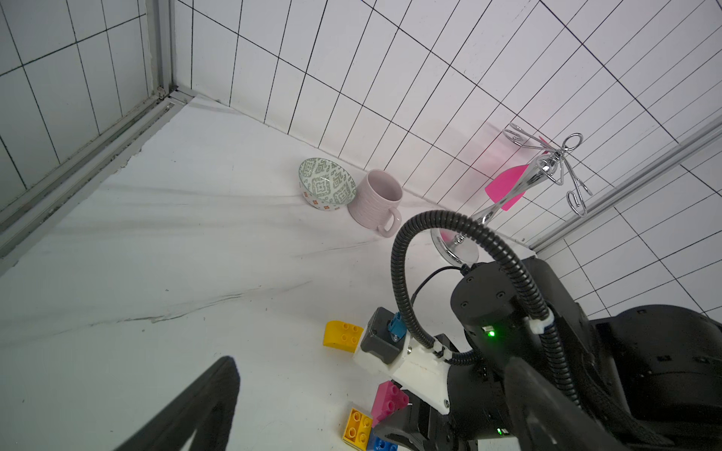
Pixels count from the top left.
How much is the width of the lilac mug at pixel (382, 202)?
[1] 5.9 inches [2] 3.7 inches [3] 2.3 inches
2
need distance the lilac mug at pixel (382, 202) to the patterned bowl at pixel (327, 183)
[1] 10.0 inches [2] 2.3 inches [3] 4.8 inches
3
